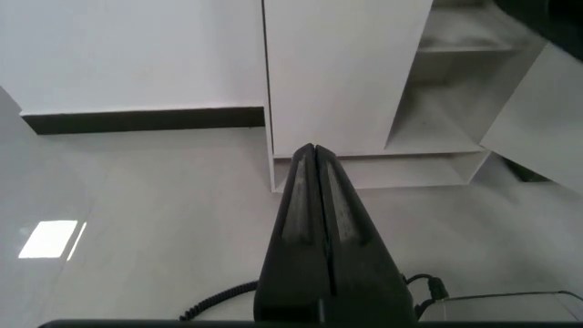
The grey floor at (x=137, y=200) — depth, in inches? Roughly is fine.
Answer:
29 in
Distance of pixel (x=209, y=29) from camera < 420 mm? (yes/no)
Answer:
No
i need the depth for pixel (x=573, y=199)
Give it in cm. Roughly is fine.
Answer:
76 cm
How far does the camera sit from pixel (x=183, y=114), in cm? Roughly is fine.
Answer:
89 cm
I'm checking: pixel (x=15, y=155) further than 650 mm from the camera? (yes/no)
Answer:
Yes
